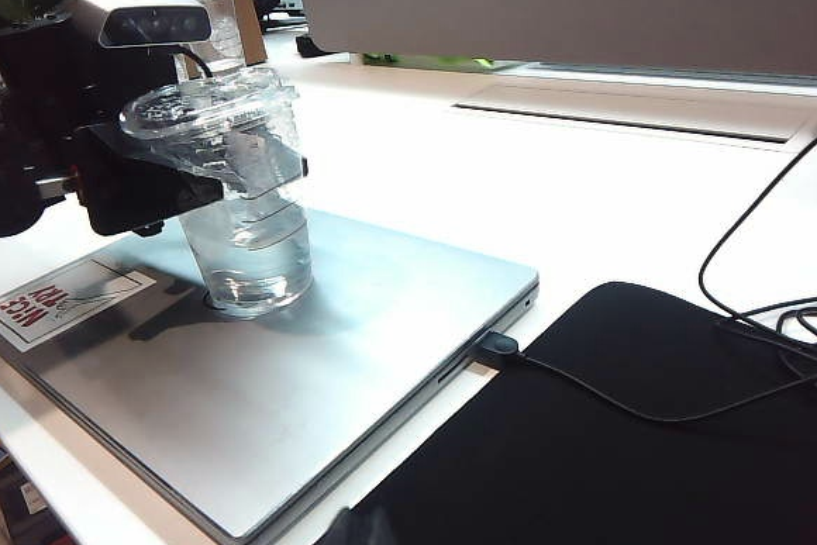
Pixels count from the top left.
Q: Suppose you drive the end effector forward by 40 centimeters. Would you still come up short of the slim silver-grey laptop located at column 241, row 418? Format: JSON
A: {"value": false}
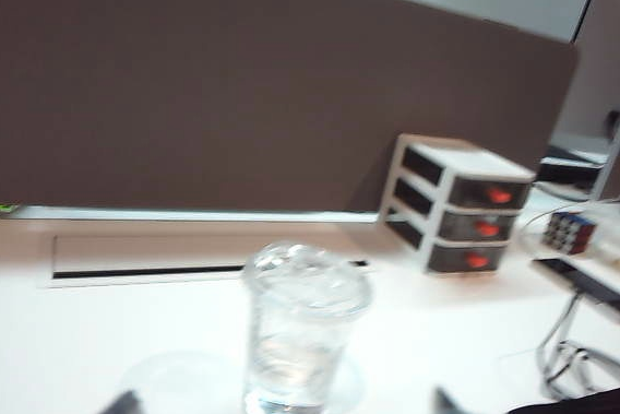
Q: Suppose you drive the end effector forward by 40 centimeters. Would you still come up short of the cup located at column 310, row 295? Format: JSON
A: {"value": false}
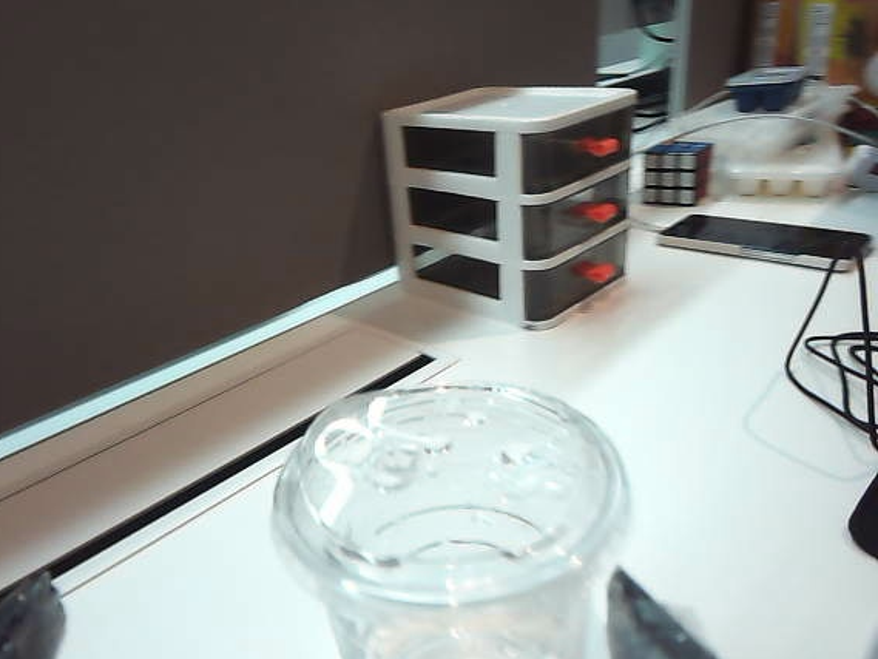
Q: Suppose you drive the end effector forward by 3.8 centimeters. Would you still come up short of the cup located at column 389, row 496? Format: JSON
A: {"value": true}
